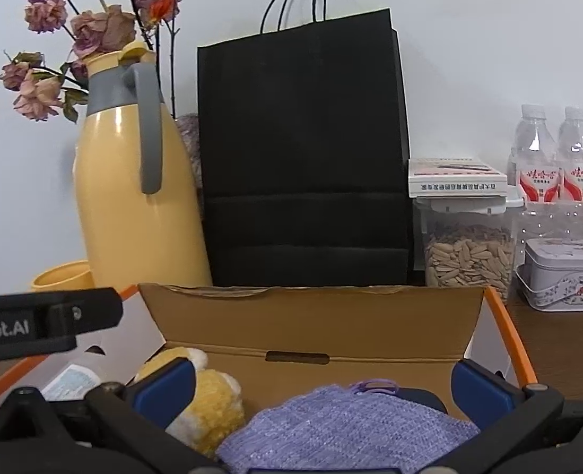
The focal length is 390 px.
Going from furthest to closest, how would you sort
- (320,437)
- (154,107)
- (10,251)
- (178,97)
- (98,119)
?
(10,251) → (178,97) → (98,119) → (154,107) → (320,437)

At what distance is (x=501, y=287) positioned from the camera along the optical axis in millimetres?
376

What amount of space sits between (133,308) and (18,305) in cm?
27.0

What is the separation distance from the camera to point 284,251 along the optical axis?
47.3cm

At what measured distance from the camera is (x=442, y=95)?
18.30 inches

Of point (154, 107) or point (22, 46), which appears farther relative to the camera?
point (22, 46)

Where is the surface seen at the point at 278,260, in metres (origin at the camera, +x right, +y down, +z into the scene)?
(-0.016, 0.028, 0.479)

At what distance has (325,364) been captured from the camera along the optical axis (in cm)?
32.6

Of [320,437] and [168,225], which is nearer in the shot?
[320,437]

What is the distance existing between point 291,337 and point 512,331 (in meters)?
0.19

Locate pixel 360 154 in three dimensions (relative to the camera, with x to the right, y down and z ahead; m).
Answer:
(0.073, -0.089, 0.412)

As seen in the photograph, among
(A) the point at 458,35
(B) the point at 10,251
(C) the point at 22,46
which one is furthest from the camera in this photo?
(B) the point at 10,251

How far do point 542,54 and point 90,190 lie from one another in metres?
0.56

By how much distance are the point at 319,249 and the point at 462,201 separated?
173 mm

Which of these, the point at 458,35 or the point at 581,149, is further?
the point at 458,35

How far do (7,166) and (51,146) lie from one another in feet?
0.75

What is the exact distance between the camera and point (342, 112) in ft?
1.34

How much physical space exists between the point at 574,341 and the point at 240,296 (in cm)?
31.8

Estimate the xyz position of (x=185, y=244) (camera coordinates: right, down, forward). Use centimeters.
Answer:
(-11.2, 0.7, 40.5)

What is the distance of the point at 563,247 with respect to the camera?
1.212 ft

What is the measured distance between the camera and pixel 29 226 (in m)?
0.83

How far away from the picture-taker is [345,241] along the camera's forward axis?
443 mm

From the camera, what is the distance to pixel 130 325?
34.7 centimetres
